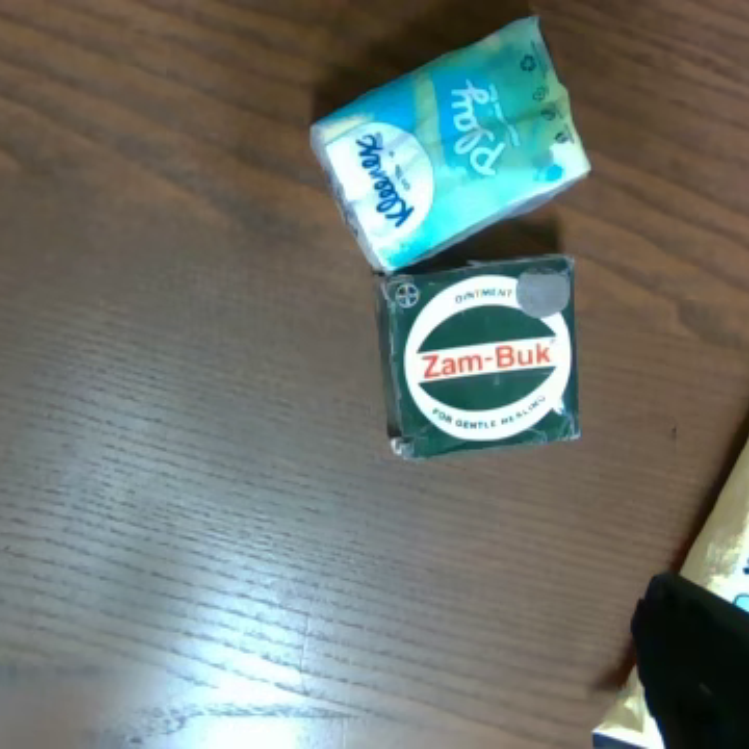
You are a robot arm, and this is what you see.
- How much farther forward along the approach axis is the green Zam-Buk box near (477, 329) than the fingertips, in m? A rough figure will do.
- about 0.14 m
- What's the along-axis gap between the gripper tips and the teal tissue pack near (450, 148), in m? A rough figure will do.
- about 0.14 m
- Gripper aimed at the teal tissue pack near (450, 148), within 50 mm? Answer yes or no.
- no
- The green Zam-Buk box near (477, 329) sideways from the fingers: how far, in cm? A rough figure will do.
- right 6 cm
